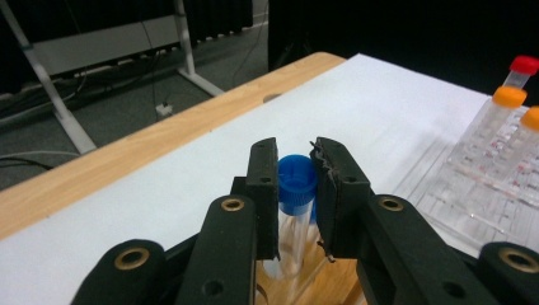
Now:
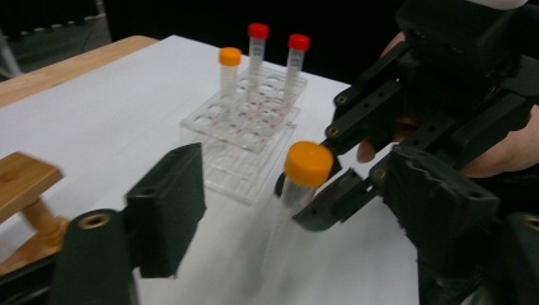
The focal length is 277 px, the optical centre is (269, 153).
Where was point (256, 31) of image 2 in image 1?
[524, 65]
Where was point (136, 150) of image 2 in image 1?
hidden
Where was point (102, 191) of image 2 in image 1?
hidden
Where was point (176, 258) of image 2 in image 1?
on the gripper
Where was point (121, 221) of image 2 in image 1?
on the gripper
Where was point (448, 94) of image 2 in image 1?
out of view
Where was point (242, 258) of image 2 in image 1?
out of view
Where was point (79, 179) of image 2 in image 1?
hidden
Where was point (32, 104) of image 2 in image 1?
[261, 115]
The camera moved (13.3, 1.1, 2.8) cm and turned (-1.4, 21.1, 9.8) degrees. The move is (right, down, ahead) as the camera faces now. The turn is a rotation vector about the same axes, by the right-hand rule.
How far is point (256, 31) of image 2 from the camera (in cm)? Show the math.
In image 1: (524, 65)
Lens distortion: small
With the camera's turn undone = (524, 65) rotated by (1.4, -21.1, -9.8) degrees = (366, 50)
Shift in x = 366 - 256 = 110 px
Pixels from centre = 366 - 269 = 97 px
Depth = (focal length * move right - pixels from centre * move ahead) / shift = (277 * 13.3 - 97 * 2.8) / 110 = (3684.1 - 271.6) / 110 = 3412.5 / 110 = 31.0 cm
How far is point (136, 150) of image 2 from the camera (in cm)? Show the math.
In image 1: hidden, so can't triangulate
Estimated depth: about 31.5 cm
